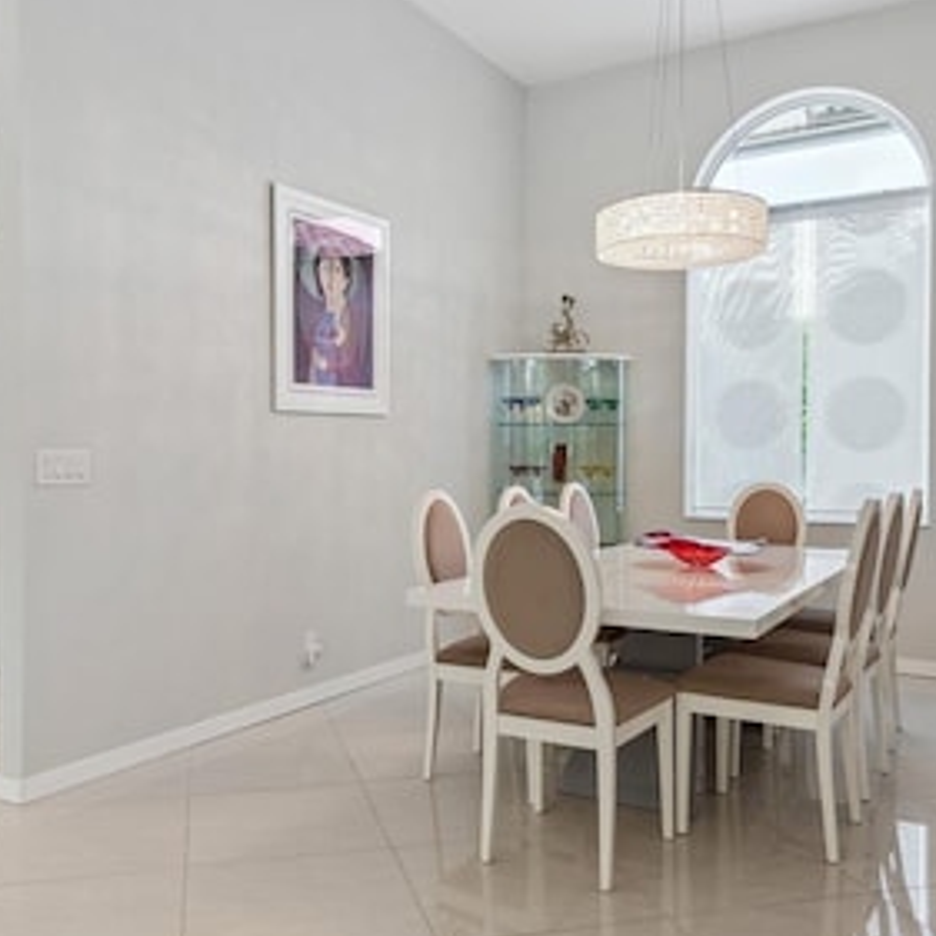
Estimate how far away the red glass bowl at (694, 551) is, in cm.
362.5
